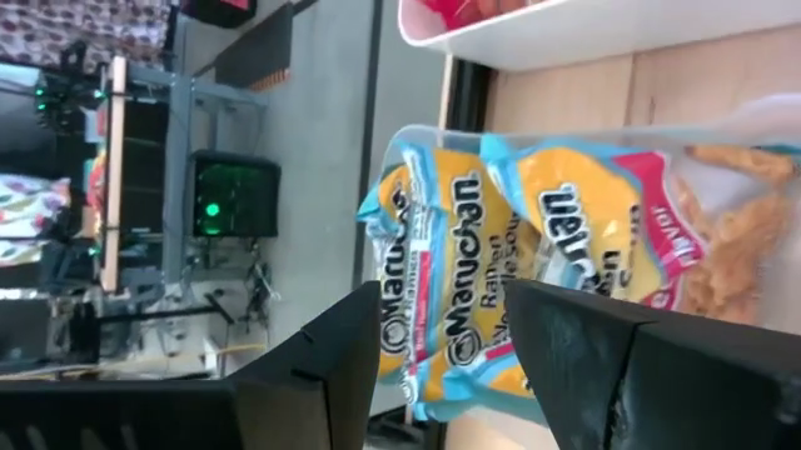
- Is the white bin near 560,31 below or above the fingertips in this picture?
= above
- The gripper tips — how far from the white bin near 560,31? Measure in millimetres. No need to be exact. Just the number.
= 160
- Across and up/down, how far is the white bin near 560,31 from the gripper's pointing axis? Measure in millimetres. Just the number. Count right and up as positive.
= 66, 79
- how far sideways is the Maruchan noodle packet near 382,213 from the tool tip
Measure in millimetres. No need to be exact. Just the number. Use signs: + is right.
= -22
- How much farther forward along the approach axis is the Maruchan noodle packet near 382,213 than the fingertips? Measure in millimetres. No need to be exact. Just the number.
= 103
